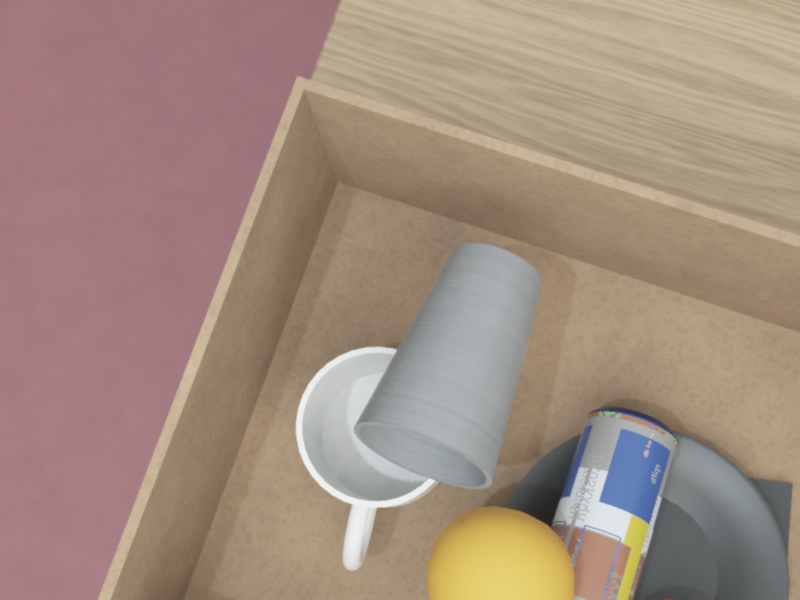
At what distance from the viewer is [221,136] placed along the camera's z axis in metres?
1.641

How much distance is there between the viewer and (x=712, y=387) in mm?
699

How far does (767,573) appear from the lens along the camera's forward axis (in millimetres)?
648

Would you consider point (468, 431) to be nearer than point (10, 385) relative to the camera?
Yes

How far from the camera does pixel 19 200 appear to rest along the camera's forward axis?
1639 millimetres

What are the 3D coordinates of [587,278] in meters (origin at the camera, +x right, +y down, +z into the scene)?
(0.118, -0.014, 0.715)

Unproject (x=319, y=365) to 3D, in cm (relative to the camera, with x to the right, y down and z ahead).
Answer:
(-5.1, 4.1, 71.4)

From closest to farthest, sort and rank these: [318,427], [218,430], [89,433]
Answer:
[218,430], [318,427], [89,433]

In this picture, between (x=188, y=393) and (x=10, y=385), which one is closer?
(x=188, y=393)

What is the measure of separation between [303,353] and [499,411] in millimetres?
197

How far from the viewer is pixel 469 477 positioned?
1.906ft

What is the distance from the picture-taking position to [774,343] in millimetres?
702

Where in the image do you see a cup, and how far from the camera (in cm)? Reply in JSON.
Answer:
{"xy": [456, 370], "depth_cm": 54.6}

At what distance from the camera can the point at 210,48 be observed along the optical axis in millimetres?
1666

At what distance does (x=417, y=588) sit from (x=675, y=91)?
0.356 m

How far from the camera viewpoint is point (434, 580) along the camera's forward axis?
56.1 cm

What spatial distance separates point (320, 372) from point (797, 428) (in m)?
0.298

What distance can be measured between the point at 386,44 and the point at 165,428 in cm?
32.8
